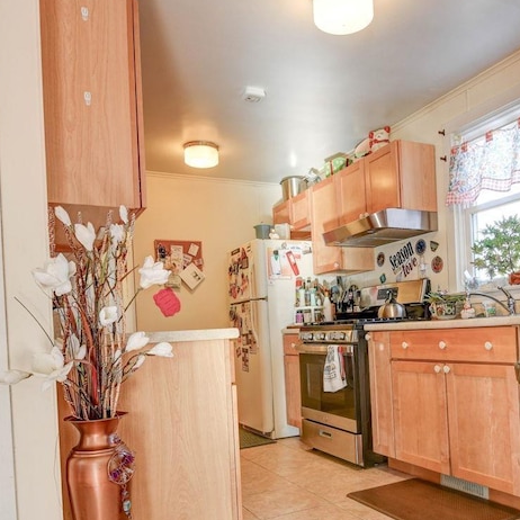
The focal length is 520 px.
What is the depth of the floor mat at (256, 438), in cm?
430.9
